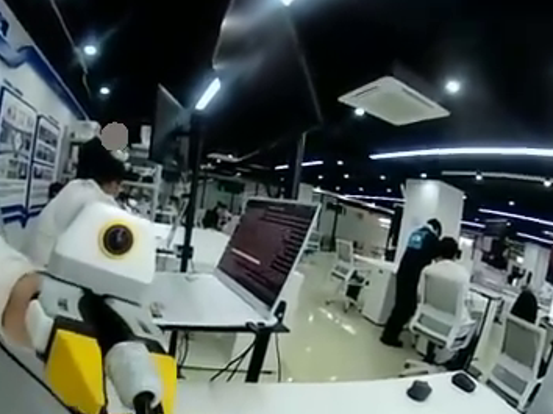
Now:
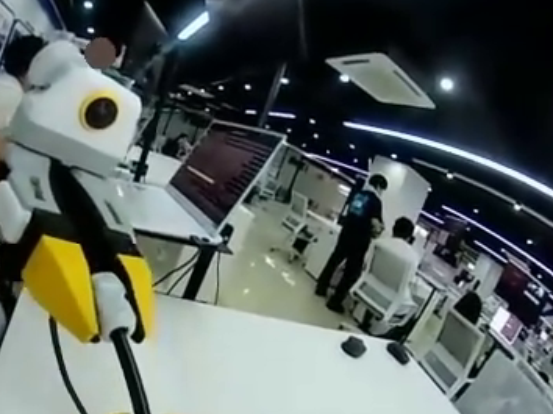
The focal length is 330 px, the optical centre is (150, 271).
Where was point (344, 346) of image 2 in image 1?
[409, 392]
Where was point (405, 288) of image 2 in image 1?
[462, 308]
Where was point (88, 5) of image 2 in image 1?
[105, 91]
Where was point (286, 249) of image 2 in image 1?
[340, 299]
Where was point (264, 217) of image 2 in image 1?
[314, 272]
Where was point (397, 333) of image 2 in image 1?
[462, 355]
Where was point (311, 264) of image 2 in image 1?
[368, 309]
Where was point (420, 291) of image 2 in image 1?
[477, 305]
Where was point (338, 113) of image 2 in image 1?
[362, 148]
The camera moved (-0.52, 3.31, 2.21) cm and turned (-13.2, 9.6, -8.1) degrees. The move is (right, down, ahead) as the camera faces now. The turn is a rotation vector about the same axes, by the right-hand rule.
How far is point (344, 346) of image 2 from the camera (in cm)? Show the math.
Match in image 1: (409, 392)
Lens distortion: too large to triangulate
Depth by eye ~ 73.3 cm
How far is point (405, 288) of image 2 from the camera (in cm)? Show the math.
Match in image 1: (462, 308)
Lens distortion: too large to triangulate
Depth by eye ~ 203.8 cm
